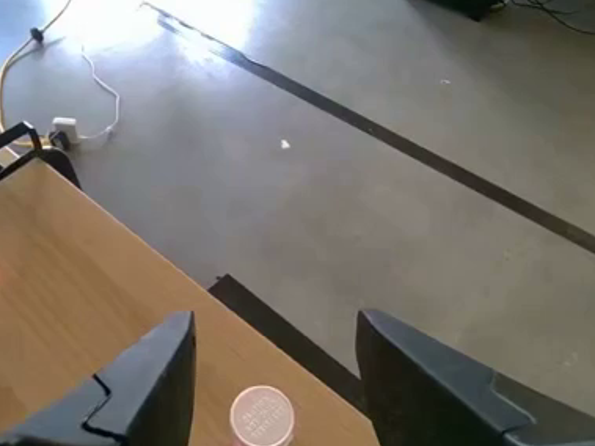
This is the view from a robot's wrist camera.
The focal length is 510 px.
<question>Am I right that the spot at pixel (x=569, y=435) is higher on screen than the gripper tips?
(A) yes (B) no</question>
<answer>B</answer>
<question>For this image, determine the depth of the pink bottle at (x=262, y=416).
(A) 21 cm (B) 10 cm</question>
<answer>A</answer>
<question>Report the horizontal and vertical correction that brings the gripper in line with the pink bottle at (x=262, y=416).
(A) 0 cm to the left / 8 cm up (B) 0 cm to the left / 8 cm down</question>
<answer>B</answer>
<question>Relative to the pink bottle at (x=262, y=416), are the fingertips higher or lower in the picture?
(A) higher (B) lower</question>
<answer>A</answer>
